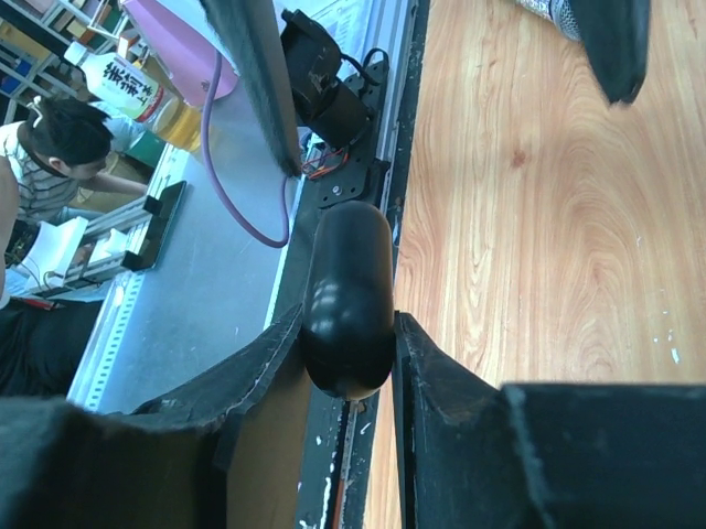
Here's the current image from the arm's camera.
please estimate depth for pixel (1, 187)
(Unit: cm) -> 90.9 centimetres
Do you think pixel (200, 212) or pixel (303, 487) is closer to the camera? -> pixel (303, 487)
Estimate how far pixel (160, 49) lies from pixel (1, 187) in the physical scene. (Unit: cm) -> 41.4 centimetres
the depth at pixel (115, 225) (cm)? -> 92.9 centimetres
